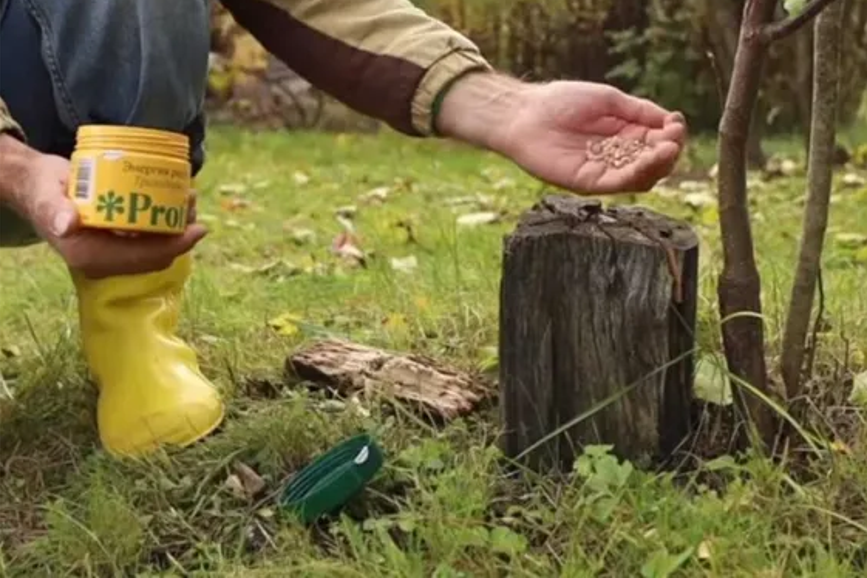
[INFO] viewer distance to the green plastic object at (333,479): 178 centimeters
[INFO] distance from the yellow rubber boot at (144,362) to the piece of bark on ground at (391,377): 24 centimeters
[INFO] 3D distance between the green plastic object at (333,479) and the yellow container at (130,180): 31 centimeters
